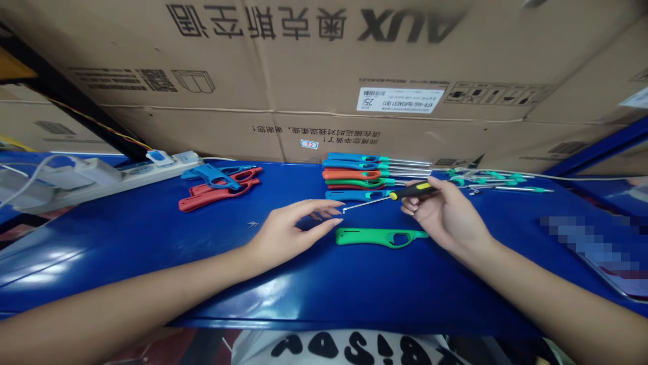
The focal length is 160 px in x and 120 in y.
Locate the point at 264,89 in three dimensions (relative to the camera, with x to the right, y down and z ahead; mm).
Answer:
(-117, -220, 292)

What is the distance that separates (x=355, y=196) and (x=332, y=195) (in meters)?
0.05

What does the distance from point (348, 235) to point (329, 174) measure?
6.08 inches

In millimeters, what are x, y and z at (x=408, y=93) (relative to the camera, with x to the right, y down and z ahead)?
(140, -206, 286)

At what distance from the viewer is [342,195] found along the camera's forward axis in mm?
338

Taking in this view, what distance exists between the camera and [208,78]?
28.2 cm

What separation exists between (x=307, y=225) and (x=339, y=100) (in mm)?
305

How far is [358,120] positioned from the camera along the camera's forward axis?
13.13 inches

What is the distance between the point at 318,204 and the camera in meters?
0.21

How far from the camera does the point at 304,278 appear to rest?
0.802 feet

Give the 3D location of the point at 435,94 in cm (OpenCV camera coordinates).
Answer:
(18.6, -20.3, 28.5)

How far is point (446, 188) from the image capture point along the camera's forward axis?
20.7cm

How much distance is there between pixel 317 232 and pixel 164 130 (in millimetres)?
492

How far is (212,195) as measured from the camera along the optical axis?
0.33m

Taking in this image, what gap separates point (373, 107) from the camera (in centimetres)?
30.9

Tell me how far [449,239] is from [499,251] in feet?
0.15

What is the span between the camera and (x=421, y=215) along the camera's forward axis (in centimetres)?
25.8

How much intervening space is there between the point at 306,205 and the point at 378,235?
0.15m
